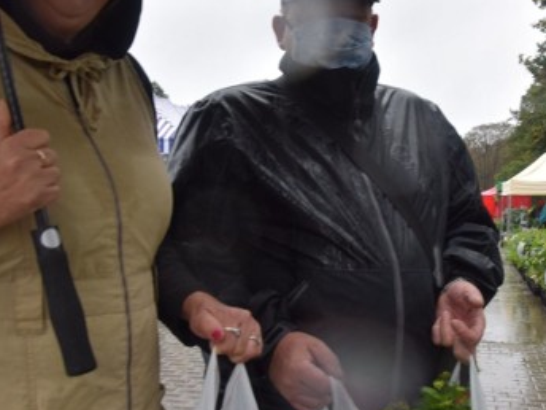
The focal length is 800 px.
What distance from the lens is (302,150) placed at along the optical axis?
204cm

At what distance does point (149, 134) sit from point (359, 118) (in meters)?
0.56

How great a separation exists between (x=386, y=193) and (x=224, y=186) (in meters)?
0.41

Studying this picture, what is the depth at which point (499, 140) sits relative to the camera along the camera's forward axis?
58.6 m

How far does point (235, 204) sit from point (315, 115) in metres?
0.31

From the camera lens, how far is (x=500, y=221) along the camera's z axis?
121ft

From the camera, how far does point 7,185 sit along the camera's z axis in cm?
142

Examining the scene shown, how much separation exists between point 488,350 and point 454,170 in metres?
7.39

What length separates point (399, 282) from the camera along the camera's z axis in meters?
1.98

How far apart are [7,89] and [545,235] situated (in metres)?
13.1

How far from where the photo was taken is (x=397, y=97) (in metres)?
2.25

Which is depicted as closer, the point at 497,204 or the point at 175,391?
the point at 175,391

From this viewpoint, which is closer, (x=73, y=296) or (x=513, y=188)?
(x=73, y=296)

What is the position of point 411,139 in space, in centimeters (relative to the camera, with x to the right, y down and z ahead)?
(37, -18, 215)

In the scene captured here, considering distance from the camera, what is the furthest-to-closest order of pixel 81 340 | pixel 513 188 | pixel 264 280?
pixel 513 188 > pixel 264 280 > pixel 81 340

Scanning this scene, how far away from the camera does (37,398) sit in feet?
5.00

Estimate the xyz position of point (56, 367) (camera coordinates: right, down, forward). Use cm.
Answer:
(-40, 30, 154)

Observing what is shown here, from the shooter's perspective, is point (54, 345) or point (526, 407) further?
point (526, 407)

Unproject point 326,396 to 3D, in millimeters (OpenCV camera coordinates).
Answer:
(124, 440, 1861)

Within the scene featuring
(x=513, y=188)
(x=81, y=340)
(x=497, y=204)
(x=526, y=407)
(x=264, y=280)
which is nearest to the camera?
(x=81, y=340)

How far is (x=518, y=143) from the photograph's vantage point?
44.0 metres

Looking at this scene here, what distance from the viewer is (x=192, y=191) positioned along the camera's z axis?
2036mm

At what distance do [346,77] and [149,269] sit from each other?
2.33 ft
